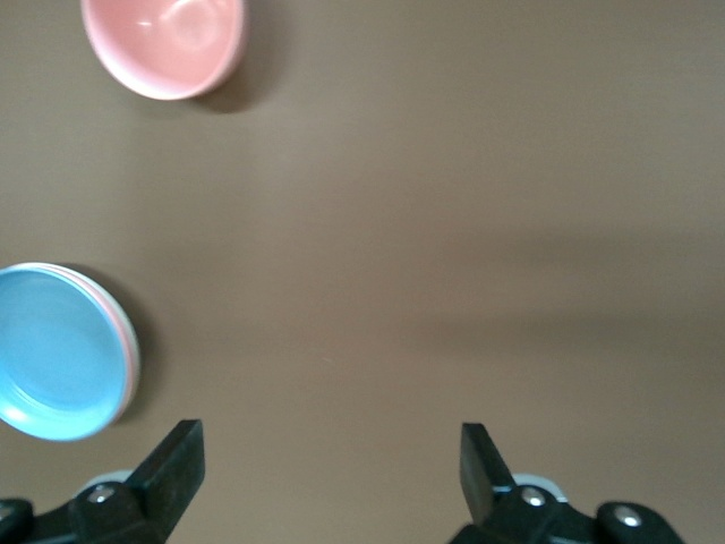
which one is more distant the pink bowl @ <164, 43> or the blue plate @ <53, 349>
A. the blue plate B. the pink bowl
A
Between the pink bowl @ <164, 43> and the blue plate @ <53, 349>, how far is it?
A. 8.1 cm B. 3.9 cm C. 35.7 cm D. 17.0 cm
C
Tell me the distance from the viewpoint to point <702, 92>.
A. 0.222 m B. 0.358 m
B
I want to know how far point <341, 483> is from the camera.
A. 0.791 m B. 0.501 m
B
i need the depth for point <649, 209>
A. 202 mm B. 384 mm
B
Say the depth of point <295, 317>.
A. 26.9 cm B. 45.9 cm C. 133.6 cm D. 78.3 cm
B
